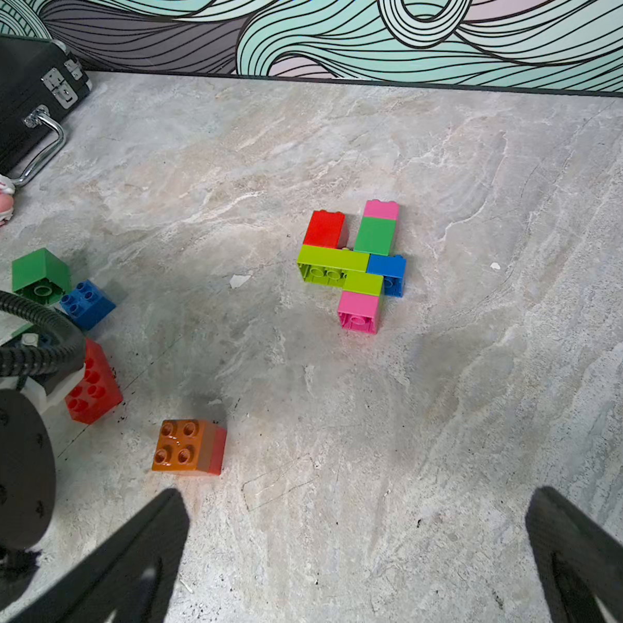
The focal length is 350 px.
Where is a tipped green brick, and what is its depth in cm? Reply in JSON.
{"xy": [41, 275], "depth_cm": 33.8}
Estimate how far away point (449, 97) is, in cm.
46.2
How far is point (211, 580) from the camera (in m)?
0.236
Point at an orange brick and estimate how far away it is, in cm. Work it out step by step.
Pixel: (186, 447)
Opposite edges: (157, 444), (224, 448)
Size in pixels = √((224 − 157)² + (448 − 444)²) = 67 px
Physical size ≈ 4.6 cm
Distance = focal length × physical size ÷ size in pixels = 350 × 4.6 ÷ 67 = 24.0 cm
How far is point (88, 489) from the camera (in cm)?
26.8
